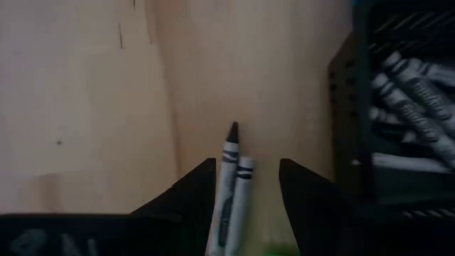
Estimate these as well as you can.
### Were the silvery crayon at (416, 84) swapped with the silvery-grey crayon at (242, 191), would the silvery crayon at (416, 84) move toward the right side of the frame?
no

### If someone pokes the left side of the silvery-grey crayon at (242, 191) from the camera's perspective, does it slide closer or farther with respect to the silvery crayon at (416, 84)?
closer

